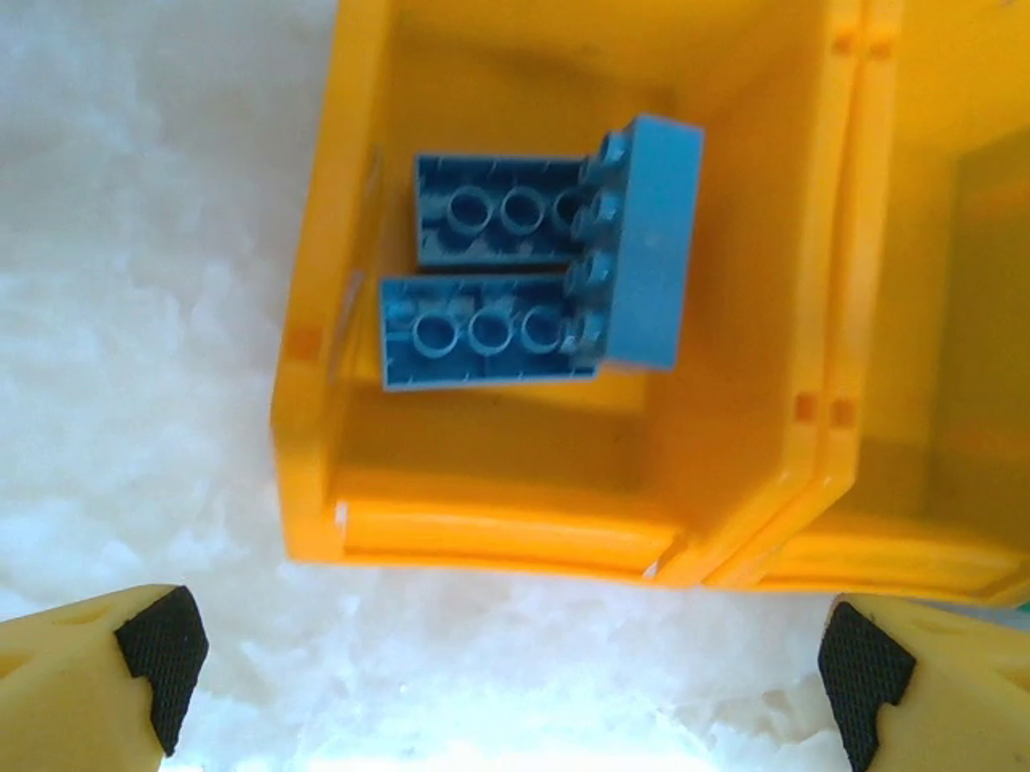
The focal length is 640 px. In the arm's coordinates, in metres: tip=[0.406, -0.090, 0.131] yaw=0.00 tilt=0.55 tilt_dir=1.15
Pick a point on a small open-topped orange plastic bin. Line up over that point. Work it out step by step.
Small open-topped orange plastic bin: pixel (314, 322)
Going straight down, the gripper lands at: (439, 533)
Error right in the picture ≈ -0.030 m
Error up in the picture ≈ 0.049 m
Picture right, in the arm's axes = (cos(yaw), sin(yaw)) = (cos(0.00), sin(0.00)) = (1.000, 0.000)
Picture up, in the arm's axes = (-sin(yaw), cos(yaw)) = (0.000, 1.000)
Move = error right * picture right + error up * picture up = -0.030 * (1.000, 0.000) + 0.049 * (0.000, 1.000) = (-0.030, 0.049) m
Goal = tip + move = (0.406, -0.090) + (-0.030, 0.049) = (0.376, -0.041) m
Distance to move = sqrt((-0.030)^2 + 0.049^2) = 0.057 m
Lined up to begin with (within 0.02 m)? 0.057 >= 0.02, so no
